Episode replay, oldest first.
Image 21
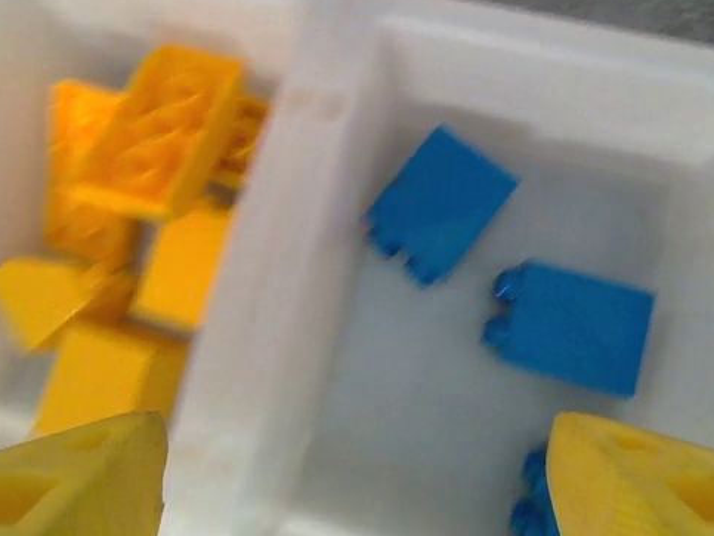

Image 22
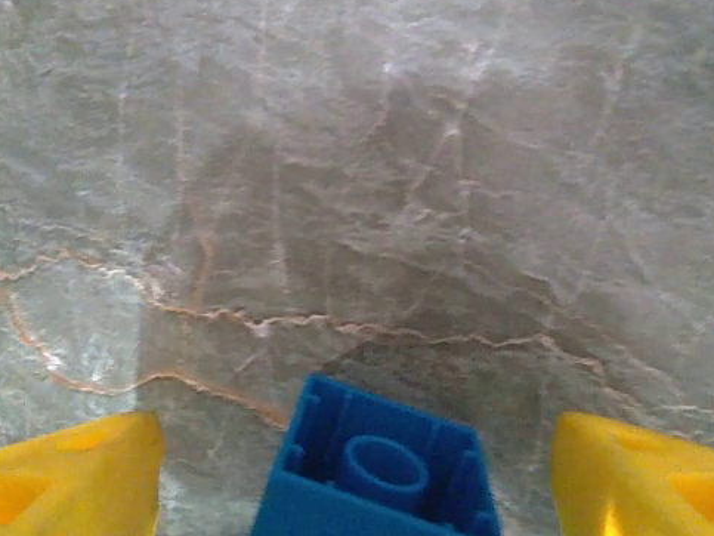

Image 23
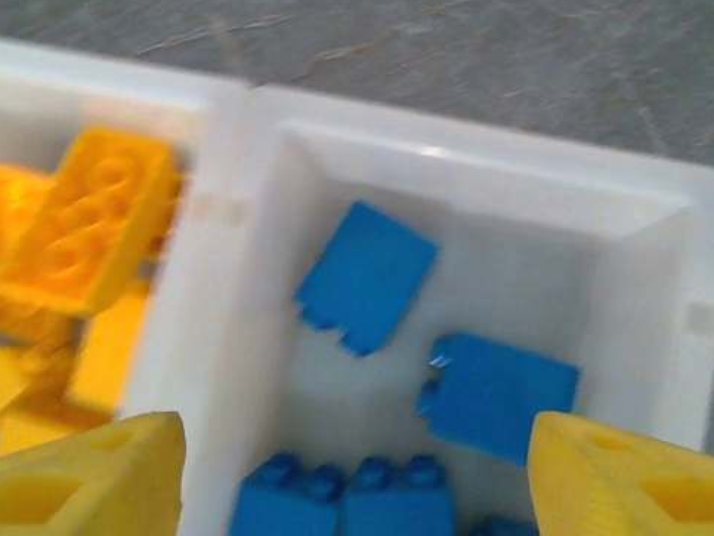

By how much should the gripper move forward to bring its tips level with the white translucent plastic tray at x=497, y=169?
65 millimetres
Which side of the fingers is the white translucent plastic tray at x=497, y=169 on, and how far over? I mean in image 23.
34 millimetres right
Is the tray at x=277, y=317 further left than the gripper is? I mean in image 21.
yes
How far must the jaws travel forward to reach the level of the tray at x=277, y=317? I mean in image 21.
43 millimetres
